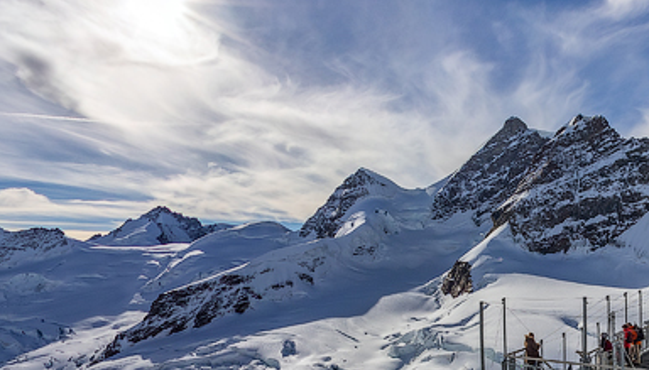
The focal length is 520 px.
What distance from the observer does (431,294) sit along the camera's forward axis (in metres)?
66.8

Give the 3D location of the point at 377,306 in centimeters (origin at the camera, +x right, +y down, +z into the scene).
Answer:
(735, 1583, 6458)

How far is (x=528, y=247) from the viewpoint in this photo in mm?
68014

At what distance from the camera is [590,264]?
5951 centimetres

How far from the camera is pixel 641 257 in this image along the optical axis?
5836 cm

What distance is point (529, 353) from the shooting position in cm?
1208

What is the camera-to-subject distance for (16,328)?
89.0 meters

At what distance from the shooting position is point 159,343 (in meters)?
65.2

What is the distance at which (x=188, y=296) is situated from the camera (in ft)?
255

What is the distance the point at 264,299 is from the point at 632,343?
2475 inches

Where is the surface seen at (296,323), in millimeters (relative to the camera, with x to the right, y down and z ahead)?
(-2457, 16887, 62276)

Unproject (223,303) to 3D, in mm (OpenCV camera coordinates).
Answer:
(-12126, 16669, 73670)

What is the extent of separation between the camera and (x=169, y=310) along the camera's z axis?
248 feet

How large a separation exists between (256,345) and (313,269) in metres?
31.0

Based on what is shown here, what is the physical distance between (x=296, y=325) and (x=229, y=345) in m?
8.88

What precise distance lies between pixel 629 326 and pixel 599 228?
6079 cm

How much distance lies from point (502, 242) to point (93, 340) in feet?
201
